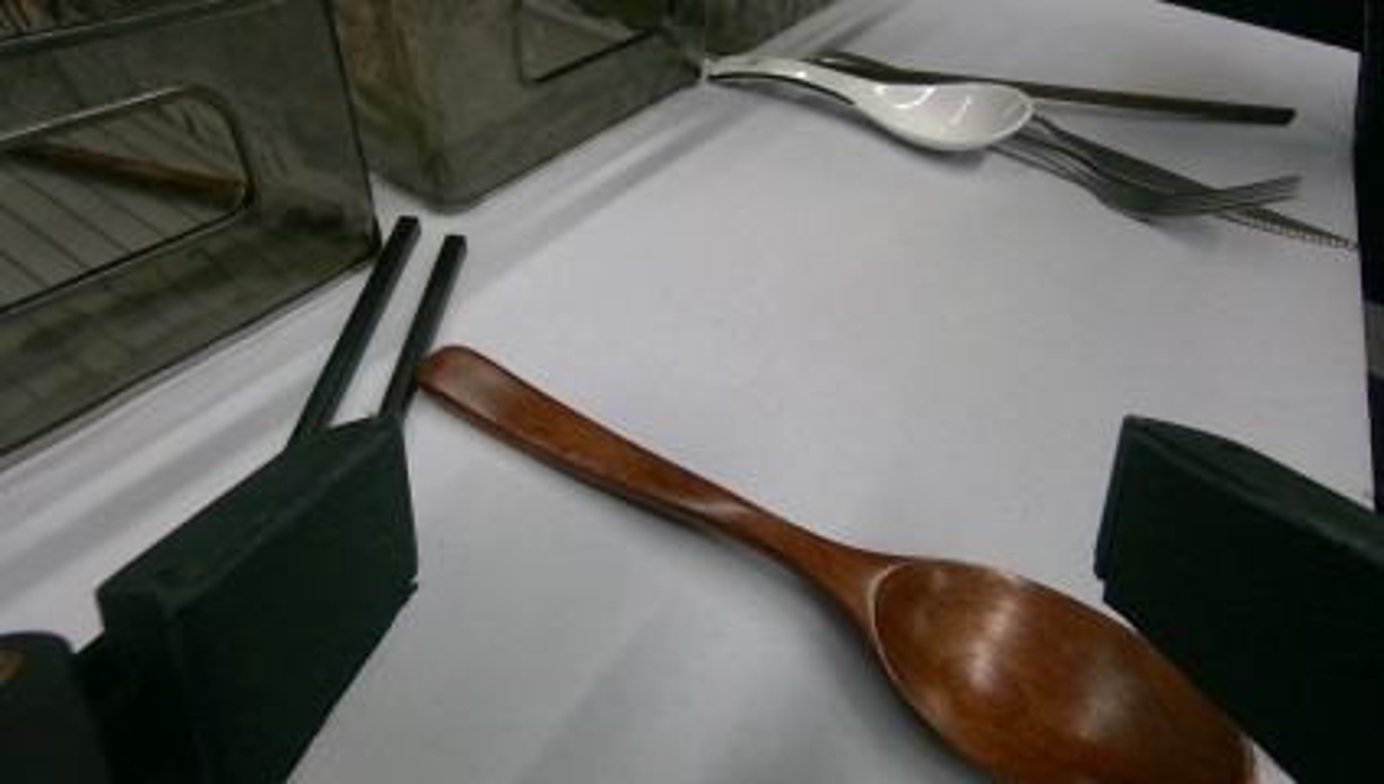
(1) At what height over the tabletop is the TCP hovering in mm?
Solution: 49
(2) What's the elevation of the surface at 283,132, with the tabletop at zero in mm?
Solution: 46
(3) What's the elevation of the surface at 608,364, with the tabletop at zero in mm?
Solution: 0
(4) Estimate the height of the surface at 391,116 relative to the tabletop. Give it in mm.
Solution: 28
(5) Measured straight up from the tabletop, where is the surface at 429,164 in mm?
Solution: 16
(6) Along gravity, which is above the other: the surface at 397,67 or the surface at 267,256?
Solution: surface at 397,67
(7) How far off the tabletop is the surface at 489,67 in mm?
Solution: 42
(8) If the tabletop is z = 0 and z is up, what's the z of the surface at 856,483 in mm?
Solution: 0
